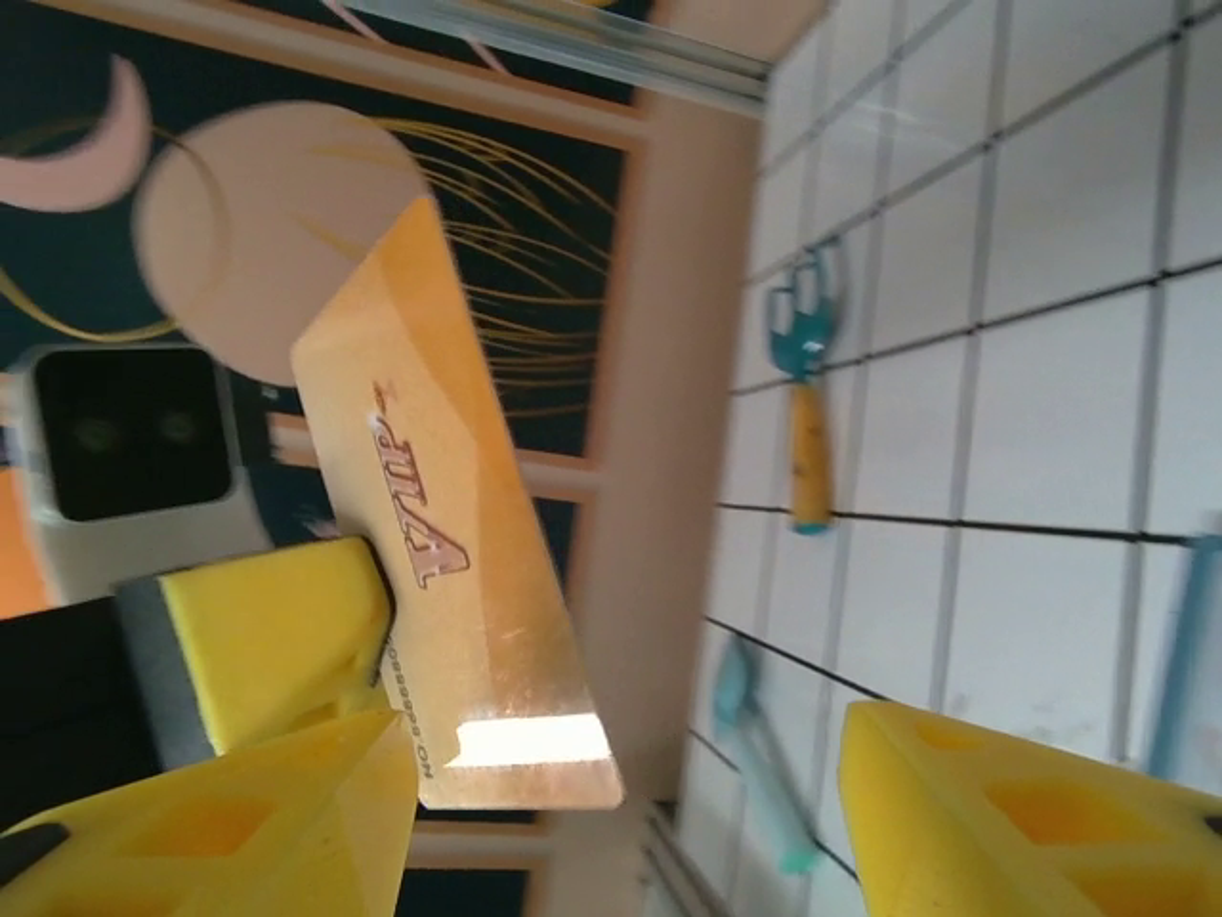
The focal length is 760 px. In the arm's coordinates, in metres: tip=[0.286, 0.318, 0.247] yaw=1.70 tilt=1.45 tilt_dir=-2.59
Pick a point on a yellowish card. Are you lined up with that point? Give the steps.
Yellowish card: at (482, 667)
Spot straight below the gripper: (627, 745)
Gap right in the image ≈ -0.013 m
Gap up in the image ≈ 0.014 m
Image right, in the arm's axes = (cos(yaw), sin(yaw)) = (cos(1.70), sin(1.70)) = (-0.129, 0.992)
Image up, in the arm's axes = (-sin(yaw), cos(yaw)) = (-0.992, -0.129)
Move = gap right · image right + gap up · image up = -0.013 · (-0.129, 0.992) + 0.014 · (-0.992, -0.129) = (-0.012, -0.015) m
New position = tip + move = (0.286, 0.318) + (-0.012, -0.015) = (0.274, 0.303) m
Length of the move = √((-0.012)² + (-0.015)²) = 0.019 m
Lined up (within 0.02 m)? 0.019 < 0.02, so yes
